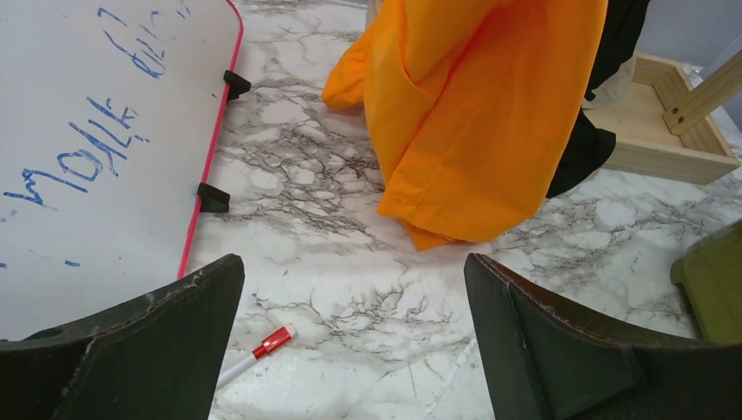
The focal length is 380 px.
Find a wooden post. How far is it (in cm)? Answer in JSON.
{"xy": [719, 87], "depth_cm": 57.4}
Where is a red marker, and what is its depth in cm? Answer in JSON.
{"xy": [284, 334], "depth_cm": 33.4}
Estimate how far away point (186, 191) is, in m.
0.350
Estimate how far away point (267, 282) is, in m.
0.364
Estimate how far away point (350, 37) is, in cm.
57.7
